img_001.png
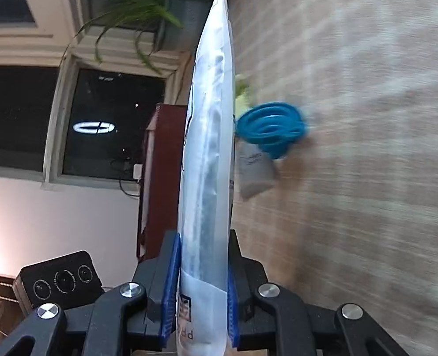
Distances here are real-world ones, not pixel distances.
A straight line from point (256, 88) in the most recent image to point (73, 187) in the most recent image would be 61.6 cm long.
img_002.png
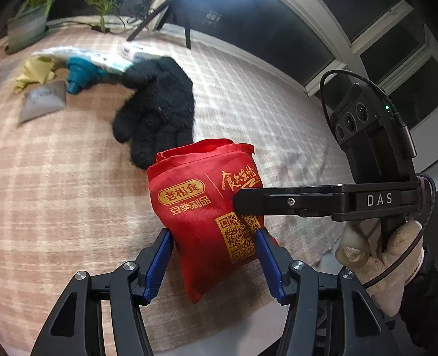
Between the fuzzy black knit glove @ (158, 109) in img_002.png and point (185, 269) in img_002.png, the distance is 18.4 cm.
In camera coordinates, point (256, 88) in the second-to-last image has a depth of 32.9 cm.
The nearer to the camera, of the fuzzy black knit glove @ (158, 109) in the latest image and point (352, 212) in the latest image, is point (352, 212) in the latest image.
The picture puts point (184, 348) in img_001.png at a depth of 9.5 cm.
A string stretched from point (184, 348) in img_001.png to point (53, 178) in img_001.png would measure 77.2 cm.
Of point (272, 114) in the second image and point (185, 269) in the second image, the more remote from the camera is point (272, 114) in the second image.
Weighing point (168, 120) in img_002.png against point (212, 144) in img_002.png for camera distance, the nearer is point (212, 144) in img_002.png.
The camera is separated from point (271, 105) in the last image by 46.0 cm.
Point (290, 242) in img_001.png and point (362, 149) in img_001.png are 11.2 cm apart.
